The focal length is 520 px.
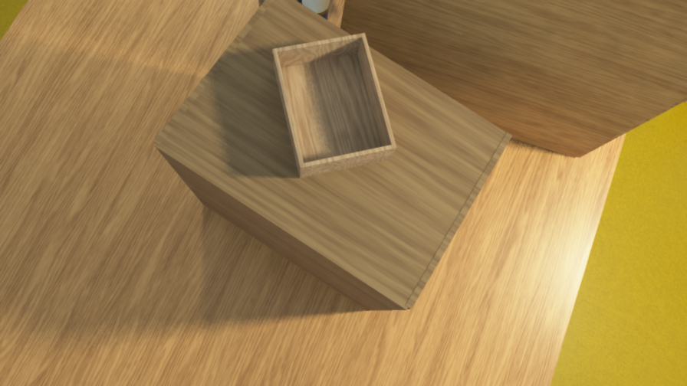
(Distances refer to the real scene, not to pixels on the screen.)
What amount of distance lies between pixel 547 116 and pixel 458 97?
0.463 ft

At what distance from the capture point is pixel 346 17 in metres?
0.731

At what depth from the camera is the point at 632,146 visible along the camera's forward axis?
1.974m

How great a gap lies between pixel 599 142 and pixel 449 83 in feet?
0.891

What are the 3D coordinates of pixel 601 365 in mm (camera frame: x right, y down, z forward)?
(888, 595, 1774)

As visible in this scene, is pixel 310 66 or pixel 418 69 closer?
pixel 310 66

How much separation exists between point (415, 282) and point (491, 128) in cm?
19.8

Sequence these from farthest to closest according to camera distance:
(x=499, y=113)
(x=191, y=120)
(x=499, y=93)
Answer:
(x=499, y=113)
(x=499, y=93)
(x=191, y=120)

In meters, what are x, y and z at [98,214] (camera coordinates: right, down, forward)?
(-0.392, 0.034, 0.826)

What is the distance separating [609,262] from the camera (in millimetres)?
1861

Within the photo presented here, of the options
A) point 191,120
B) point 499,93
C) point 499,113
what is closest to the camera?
point 191,120

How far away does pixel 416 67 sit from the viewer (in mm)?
796

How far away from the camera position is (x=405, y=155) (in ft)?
1.869

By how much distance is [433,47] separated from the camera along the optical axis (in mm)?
729

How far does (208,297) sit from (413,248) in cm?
40.6

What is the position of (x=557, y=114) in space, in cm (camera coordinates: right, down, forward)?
(33.3, -12.2, 80.3)

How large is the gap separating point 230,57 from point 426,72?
34.1 cm

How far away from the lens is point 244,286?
82.3 centimetres

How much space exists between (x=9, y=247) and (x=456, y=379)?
2.399 feet

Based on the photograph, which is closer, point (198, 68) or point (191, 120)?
point (191, 120)

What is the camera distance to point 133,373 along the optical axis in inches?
30.64

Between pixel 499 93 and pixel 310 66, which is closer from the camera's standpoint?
pixel 310 66

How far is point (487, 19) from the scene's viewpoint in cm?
63.7
